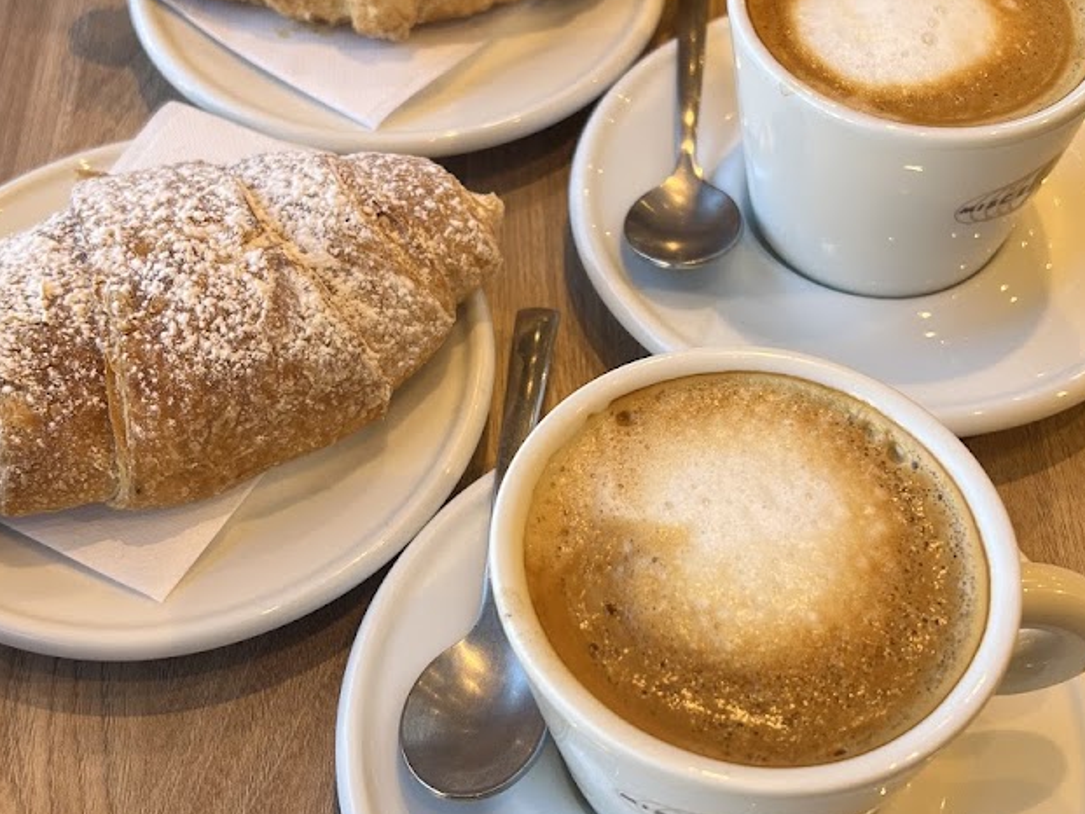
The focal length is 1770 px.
Operator: Tell me the distance from the viewpoint to the white coffee cup at (780,797). Reply in plain English.
Robot: From the viewpoint of this photo, the white coffee cup at (780,797) is 11.4 inches away.
Operator: How much distance separates the camera from the folded white napkin at (151,531)? Reply in plain English.
Robot: The folded white napkin at (151,531) is at a depth of 15.1 inches.
Operator: How long would a straight line from the white coffee cup at (780,797) to the flaky croissant crust at (161,339) be? Reply in plain English.
Robot: Between the white coffee cup at (780,797) and the flaky croissant crust at (161,339), the distance is 6.7 inches.
